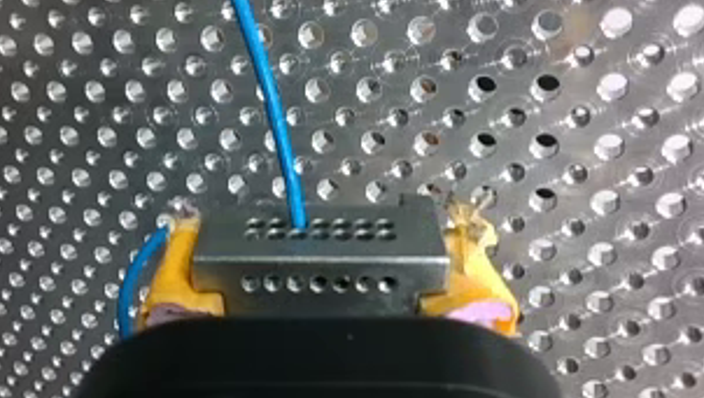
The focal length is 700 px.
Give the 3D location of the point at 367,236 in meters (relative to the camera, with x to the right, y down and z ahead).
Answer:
(0.003, 0.007, 0.129)

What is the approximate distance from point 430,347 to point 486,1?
0.186 metres

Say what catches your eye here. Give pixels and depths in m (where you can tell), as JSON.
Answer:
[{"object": "grey connector", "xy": [315, 254], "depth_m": 0.122}, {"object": "perforated table", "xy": [644, 150], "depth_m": 0.251}, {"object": "blue cable", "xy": [262, 68]}]

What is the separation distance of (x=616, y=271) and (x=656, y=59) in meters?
0.081

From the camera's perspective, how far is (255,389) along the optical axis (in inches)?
3.11

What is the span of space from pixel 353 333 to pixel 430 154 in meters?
0.193

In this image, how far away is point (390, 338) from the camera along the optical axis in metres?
0.088

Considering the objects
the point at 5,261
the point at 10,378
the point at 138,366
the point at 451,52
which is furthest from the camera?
the point at 10,378

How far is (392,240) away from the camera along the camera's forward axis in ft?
0.418

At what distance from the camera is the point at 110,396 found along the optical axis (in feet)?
0.256

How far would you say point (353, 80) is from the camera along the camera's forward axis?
0.899 feet

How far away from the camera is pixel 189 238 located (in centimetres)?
13.2

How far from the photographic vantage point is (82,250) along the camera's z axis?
0.356 metres

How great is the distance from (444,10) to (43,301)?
27.1cm

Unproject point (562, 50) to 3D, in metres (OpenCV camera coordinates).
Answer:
(0.072, -0.051, 0.246)

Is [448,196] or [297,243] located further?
[448,196]

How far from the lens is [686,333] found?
0.899ft

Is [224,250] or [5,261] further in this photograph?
[5,261]
